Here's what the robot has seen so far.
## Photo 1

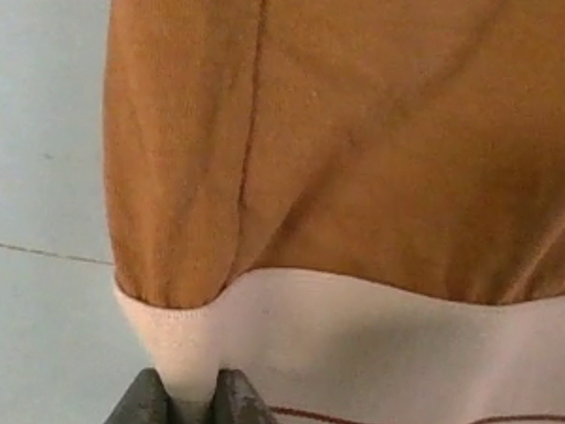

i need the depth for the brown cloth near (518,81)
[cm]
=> 15.1 cm.
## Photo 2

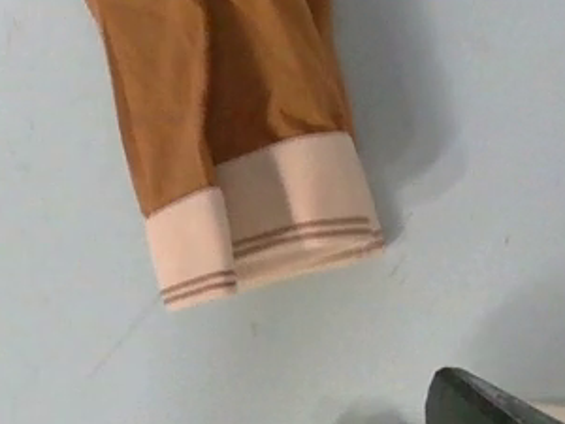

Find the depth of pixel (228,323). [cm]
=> 32.2 cm.
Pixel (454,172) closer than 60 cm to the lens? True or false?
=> True.
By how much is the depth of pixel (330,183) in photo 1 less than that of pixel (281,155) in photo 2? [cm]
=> 12.3 cm.
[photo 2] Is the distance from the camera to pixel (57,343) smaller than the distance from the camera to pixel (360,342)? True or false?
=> False.
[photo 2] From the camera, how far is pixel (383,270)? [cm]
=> 29.3 cm.
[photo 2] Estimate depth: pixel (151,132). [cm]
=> 29.2 cm.
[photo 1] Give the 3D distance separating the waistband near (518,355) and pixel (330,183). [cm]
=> 5.6 cm.
